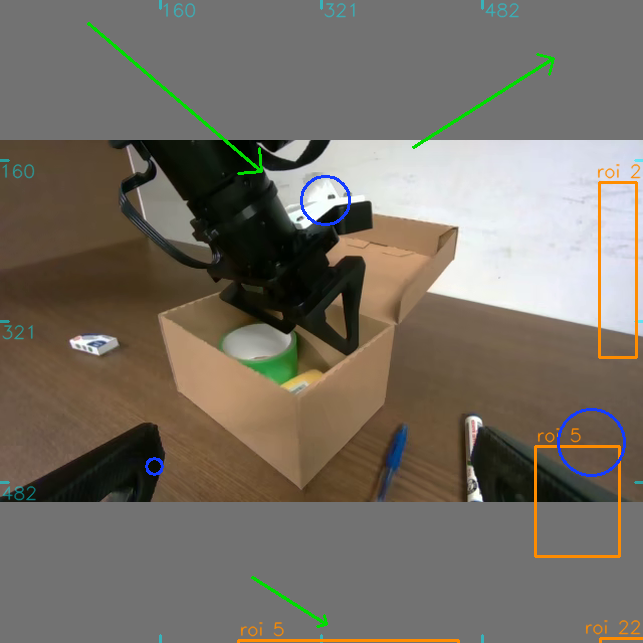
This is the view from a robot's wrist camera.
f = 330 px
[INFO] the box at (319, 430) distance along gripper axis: 12.8 cm.
